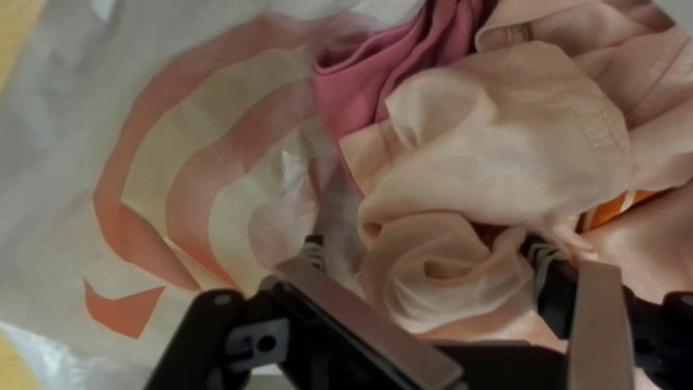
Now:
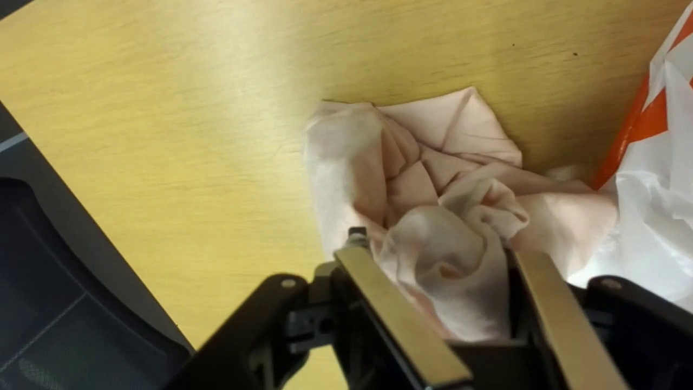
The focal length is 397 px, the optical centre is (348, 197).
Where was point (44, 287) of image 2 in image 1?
out of view
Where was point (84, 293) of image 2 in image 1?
out of view
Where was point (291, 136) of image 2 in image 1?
out of view
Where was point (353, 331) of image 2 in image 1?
on the gripper
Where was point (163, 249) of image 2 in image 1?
out of view
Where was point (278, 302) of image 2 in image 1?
on the gripper
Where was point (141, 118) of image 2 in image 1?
out of view
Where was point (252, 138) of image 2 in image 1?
out of view
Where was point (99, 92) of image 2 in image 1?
out of view
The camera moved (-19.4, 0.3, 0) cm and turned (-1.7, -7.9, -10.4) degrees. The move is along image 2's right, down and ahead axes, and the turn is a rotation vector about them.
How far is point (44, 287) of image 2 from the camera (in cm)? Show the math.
Same point in image 1: out of view, so can't triangulate
Depth by eye ~ 69.0 cm
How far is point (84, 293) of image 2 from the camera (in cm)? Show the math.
Same point in image 1: out of view, so can't triangulate
Depth by eye ~ 73.7 cm
